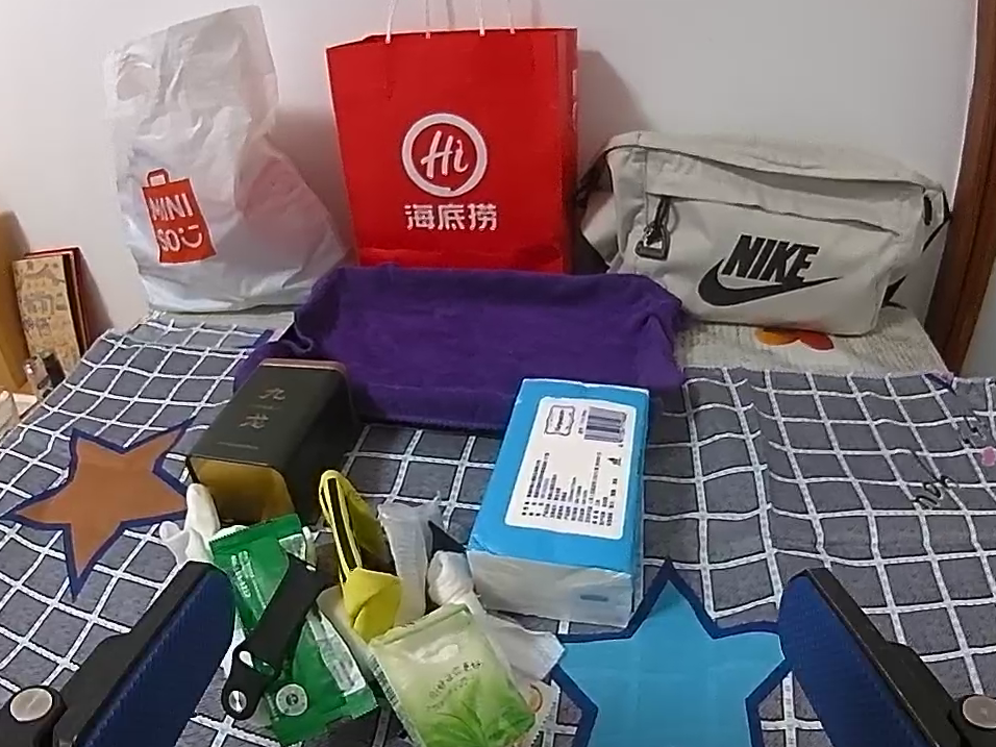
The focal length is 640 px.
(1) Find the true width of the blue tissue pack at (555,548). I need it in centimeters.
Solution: Probably around 8.9 cm.
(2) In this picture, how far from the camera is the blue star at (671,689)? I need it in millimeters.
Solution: 308 mm from the camera.
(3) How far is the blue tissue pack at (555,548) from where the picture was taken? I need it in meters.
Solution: The blue tissue pack at (555,548) sits about 0.329 m away.
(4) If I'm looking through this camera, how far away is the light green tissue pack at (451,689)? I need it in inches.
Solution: Close to 10.8 in.
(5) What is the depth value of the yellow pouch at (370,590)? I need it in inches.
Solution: 11.6 in from the camera.
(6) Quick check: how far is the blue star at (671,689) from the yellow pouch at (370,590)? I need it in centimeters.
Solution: I'd say 16.6 cm.
